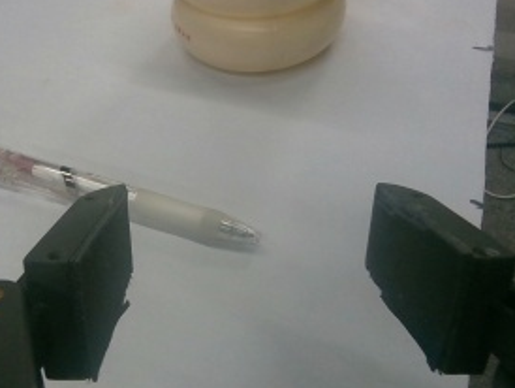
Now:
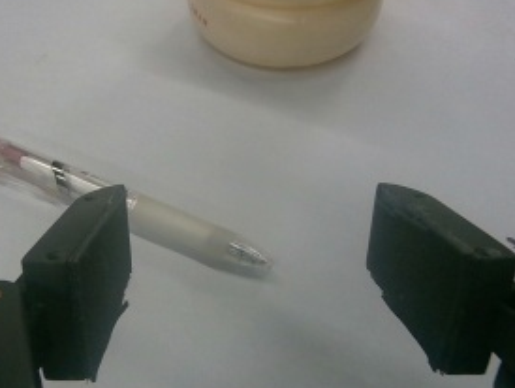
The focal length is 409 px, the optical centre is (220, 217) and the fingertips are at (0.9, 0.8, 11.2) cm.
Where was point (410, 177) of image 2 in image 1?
[383, 166]
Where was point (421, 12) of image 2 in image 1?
[385, 13]
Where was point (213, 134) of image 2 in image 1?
[202, 134]
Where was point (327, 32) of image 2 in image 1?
[298, 37]
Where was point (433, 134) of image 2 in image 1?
[400, 121]
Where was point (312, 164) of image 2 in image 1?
[294, 156]
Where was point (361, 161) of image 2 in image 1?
[338, 151]
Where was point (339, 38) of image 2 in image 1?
[309, 41]
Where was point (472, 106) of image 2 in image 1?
[434, 92]
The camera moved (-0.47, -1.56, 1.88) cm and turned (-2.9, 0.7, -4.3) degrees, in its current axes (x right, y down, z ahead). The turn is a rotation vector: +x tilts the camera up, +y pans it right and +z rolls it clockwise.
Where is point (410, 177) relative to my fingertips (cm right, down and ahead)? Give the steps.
In image 1: (383, 166)
Lens distortion: small
Corrected for the turn = (383, 166) rotated by (2.9, -0.7, 4.3) degrees = (382, 157)
Shift in x = 382 − 410 = -28 px
Pixels from centre = 382 − 220 = 162 px
Depth = (focal length × move right − pixels from centre × move ahead) ÷ shift = (409 × (-0.47) − 162 × 1.88) ÷ (-28) = (-192.23 − 304.56) ÷ (-28) = -496.79 ÷ (-28) = 17.7 cm
Right of the camera = (x − centre x) × depth ÷ focal length = (410 − 220) × 17.7 ÷ 409 = 8.2 cm
Down from the camera = (y − centre y) × depth ÷ focal length = (177 − 217) × 17.7 ÷ 409 = -1.7 cm
From the fingertips = (right, down, depth) − fingertips = (8.2, -1.7, 17.7) − (0.9, 0.8, 11.2) = (7.3, -2.5, 6.5) cm
If I closed now, would that point be between the fingertips? no
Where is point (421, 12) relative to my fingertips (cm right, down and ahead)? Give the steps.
In image 1: (385, 13)
Lens distortion: small
Corrected for the turn = (385, 13) rotated by (2.9, -0.7, 4.3) degrees = (399, 1)
Shift in x = 399 − 421 = -22 px
Pixels from centre = 399 − 220 = 179 px
Depth = (focal length × move right − pixels from centre × move ahead) ÷ shift = (409 × (-0.47) − 179 × 1.88) ÷ (-22) = (-192.23 − 336.52) ÷ (-22) = -528.75 ÷ (-22) = 24.0 cm
Right of the camera ≈ 12.0 cm
Down from the camera ≈ -12.2 cm
From the fingertips = (right, down, depth) − fingertips = (12.0, -12.2, 24.0) − (0.9, 0.8, 11.2) = (11.1, -13.0, 12.8) cm
If I closed now, would that point be between the fingertips? no
